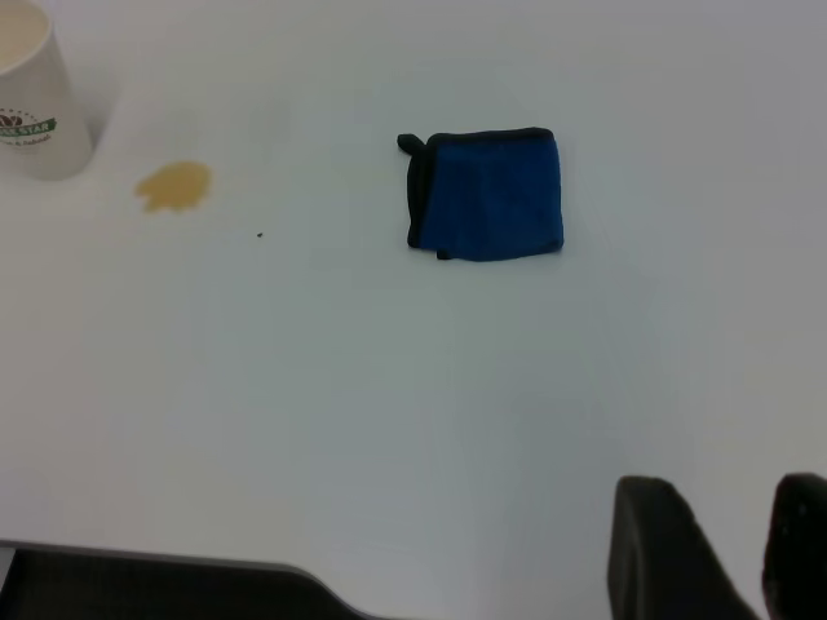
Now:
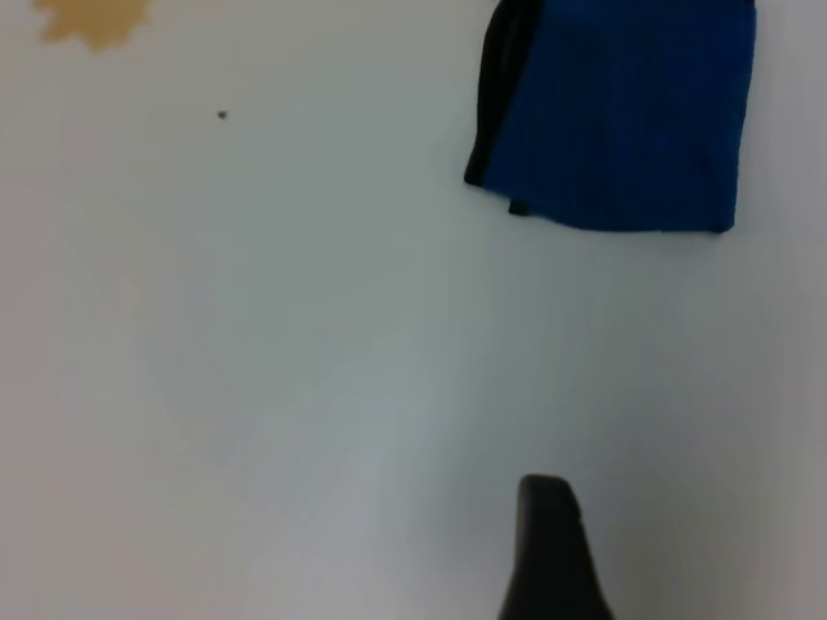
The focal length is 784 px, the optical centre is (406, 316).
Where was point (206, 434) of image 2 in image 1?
[267, 406]
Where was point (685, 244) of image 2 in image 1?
[543, 261]
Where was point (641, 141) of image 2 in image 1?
[504, 210]
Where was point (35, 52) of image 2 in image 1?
[141, 218]
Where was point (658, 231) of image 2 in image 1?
[525, 256]
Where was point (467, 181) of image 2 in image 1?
[410, 246]
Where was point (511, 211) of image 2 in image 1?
[438, 258]
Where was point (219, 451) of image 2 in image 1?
[276, 414]
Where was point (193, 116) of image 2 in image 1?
[240, 238]
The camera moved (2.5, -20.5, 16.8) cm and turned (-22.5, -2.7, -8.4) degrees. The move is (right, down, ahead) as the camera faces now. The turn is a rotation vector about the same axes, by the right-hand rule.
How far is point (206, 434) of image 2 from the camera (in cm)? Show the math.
Match in image 1: (267, 406)
Lens distortion: small
With the camera's turn undone = (267, 406) rotated by (22.5, 2.7, 8.4) degrees = (312, 74)
Parallax in y = 74 - 434 = -360 px
Pixels from centre = 74 - 316 = -242 px
Depth = (focal length × move down - pixels from centre × move ahead) / parallax = (784 × (-20.5) - (-242) × 16.8) / (-360) = (-16072 - (-4065.6)) / (-360) = -12006.4 / (-360) = 33.4 cm
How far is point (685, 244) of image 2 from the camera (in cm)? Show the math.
Match in image 1: (543, 261)
Lens distortion: small
With the camera's turn undone = (543, 261) rotated by (22.5, 2.7, 8.4) degrees = (631, -49)
Parallax in y = -49 - 244 = -293 px
Pixels from centre = -49 - 316 = -365 px
Depth = (focal length × move down - pixels from centre × move ahead) / parallax = (784 × (-20.5) - (-365) × 16.8) / (-293) = (-16072 - (-6132)) / (-293) = -9940 / (-293) = 33.9 cm
